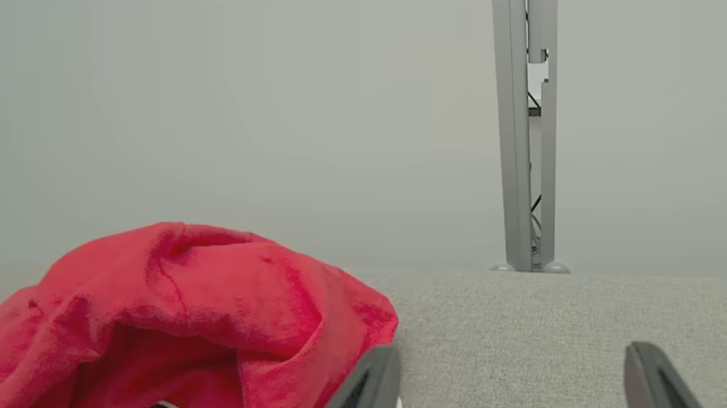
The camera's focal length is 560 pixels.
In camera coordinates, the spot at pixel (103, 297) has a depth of 21 cm.
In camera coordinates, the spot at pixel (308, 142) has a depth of 77 cm.
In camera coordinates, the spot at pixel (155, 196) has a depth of 88 cm.
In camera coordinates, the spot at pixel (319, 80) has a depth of 74 cm.
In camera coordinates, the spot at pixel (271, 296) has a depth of 24 cm.
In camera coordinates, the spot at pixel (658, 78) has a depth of 60 cm.
